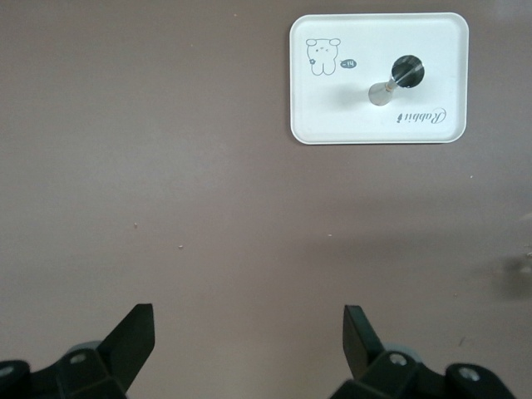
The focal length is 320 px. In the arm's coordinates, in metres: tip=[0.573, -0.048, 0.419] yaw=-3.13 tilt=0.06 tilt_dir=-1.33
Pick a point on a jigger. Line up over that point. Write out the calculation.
Jigger: at (407, 70)
Where the gripper would land: (266, 230)
Offset right in the picture ≈ 0.206 m
Offset up in the picture ≈ 0.236 m
Picture right, in the arm's axes = (cos(yaw), sin(yaw)) = (cos(-3.13), sin(-3.13)) = (-1.000, -0.012)
Picture up, in the arm's axes = (-sin(yaw), cos(yaw)) = (0.012, -1.000)
Move = offset right × picture right + offset up × picture up = 0.206 × (-1.000, -0.012) + 0.236 × (0.012, -1.000) = (-0.203, -0.238) m
Target = tip + move = (0.573, -0.048) + (-0.203, -0.238) = (0.370, -0.286) m
Distance to move = √((-0.203)² + (-0.238)²) = 0.313 m
Lined up to begin with (within 0.02 m)? 0.313 ≥ 0.02, so no
